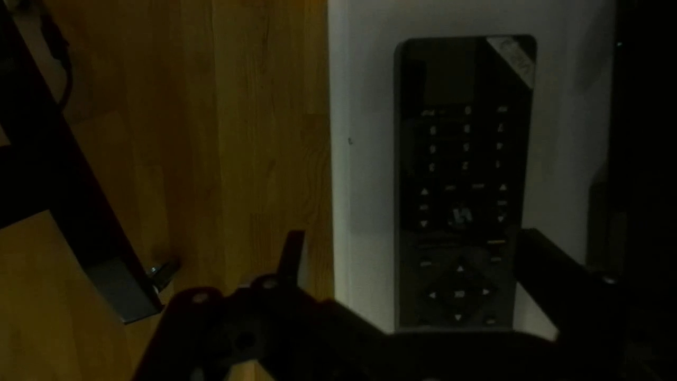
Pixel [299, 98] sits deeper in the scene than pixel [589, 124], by 579 mm.
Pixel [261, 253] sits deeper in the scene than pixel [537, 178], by 659 mm.
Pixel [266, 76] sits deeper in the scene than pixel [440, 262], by 572 mm.
